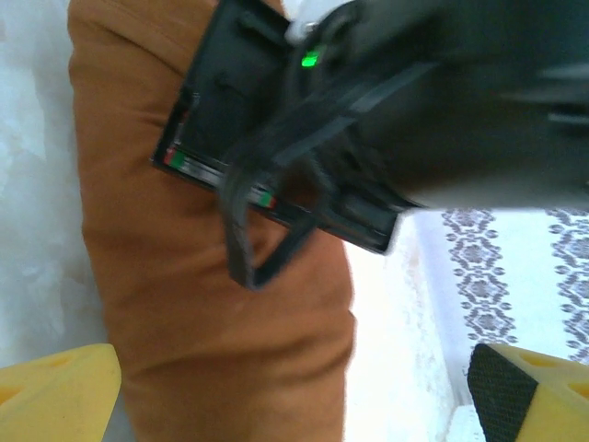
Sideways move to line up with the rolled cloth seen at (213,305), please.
Maybe 3.5 centimetres to the left.
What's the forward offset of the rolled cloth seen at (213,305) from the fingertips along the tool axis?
5.5 centimetres or so.
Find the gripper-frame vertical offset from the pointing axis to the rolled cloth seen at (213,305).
It's 2.5 centimetres down.
